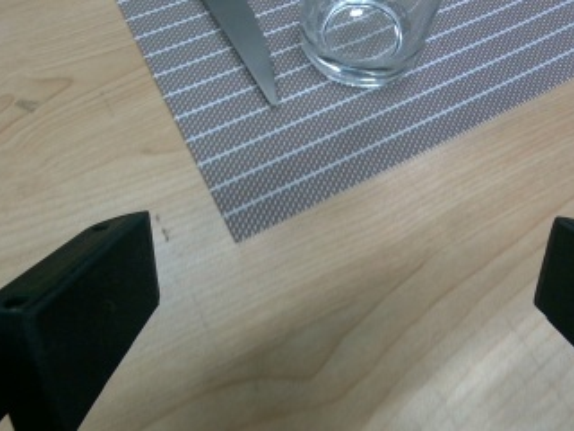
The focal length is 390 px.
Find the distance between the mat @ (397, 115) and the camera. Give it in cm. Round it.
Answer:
The depth is 17 cm.
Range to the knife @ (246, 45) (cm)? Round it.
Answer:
I'd say 18 cm.
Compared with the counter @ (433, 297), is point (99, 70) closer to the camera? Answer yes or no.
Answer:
no
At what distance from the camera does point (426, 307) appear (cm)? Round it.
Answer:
Point (426, 307) sits about 14 cm away.
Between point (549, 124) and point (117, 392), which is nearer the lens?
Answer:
Point (117, 392) is closer.
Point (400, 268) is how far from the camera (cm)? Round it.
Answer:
The depth is 15 cm.
